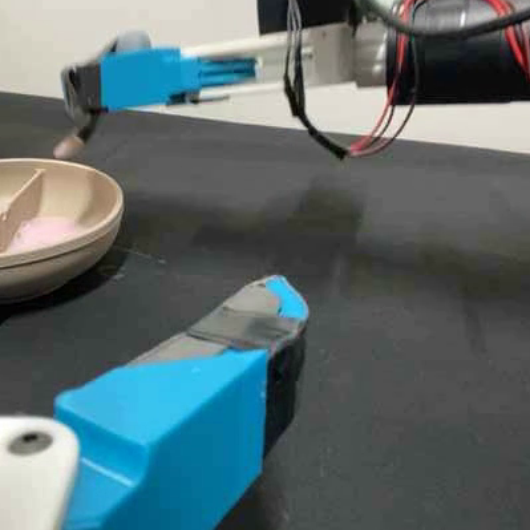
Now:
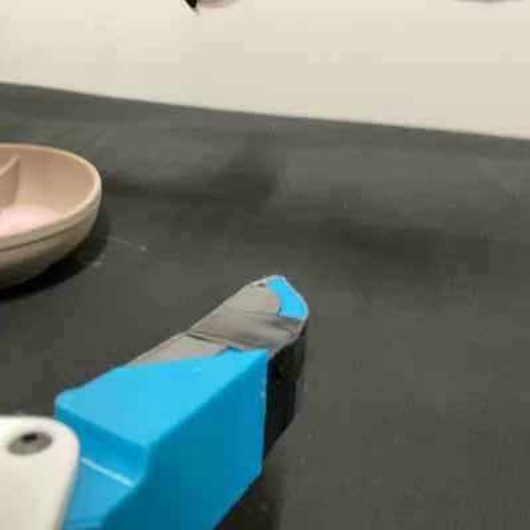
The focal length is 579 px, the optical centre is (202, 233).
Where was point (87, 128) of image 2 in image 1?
[107, 142]
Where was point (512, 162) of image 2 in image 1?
[527, 179]
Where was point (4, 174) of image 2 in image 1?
[29, 188]
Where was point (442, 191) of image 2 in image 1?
[458, 208]
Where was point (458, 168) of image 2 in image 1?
[474, 184]
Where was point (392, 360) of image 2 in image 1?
[409, 375]
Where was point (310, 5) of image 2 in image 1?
hidden
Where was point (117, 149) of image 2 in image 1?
[137, 163]
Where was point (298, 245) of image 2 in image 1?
[315, 260]
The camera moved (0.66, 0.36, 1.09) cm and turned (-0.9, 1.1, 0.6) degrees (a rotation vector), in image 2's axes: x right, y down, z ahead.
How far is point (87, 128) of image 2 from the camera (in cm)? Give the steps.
Match in image 1: (107, 142)
Lens distortion: small
Corrected for the turn = (107, 142) rotated by (0.9, -1.1, -0.6) degrees = (94, 133)
Parallax in x = 94 − 87 = 7 px, too small to triangulate
Depth ≈ 65.1 cm
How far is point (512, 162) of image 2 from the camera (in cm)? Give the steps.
Match in image 1: (527, 179)
Lens distortion: small
Corrected for the turn = (527, 179) rotated by (0.9, -1.1, -0.6) degrees = (512, 167)
Parallax in y = 167 − 162 = 5 px, too small to triangulate
Depth ≈ 55.5 cm
